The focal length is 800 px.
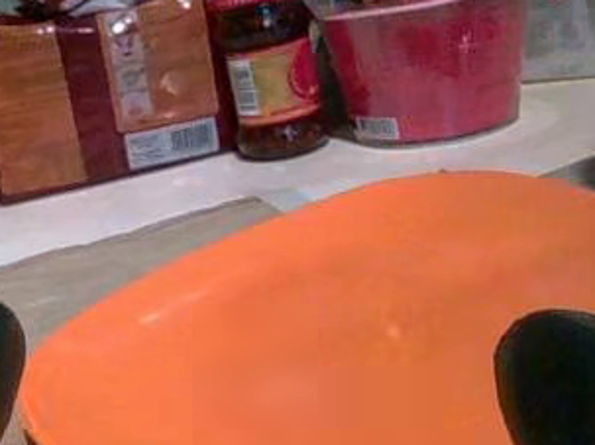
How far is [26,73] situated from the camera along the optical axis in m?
0.501

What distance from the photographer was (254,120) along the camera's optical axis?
0.511 m

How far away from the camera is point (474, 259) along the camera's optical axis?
0.300 meters

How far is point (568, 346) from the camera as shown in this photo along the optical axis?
0.092 meters

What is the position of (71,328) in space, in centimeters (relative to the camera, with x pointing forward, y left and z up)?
(28.3, 8.1, -3.8)

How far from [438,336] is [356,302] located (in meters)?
0.039

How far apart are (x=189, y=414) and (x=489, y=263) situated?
0.412 feet

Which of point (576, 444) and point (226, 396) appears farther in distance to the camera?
point (226, 396)

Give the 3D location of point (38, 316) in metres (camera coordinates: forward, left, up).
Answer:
(0.336, 0.111, -0.040)

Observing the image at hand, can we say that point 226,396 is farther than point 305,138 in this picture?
No

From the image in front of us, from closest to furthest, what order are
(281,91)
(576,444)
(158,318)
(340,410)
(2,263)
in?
1. (576,444)
2. (340,410)
3. (158,318)
4. (2,263)
5. (281,91)

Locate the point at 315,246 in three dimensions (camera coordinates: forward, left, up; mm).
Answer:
(337, -7, -10)

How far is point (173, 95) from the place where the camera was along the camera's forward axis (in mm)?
530

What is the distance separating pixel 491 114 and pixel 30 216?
0.286 meters

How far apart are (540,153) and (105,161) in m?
0.270

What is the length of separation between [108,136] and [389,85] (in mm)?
184

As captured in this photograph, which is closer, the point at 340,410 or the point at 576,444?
the point at 576,444

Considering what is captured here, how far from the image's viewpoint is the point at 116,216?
1.550 ft

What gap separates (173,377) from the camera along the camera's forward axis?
24.9 cm

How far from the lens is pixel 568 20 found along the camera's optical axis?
552mm

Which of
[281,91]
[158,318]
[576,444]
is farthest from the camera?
[281,91]

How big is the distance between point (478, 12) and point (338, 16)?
0.252 feet

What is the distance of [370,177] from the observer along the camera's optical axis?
0.459m
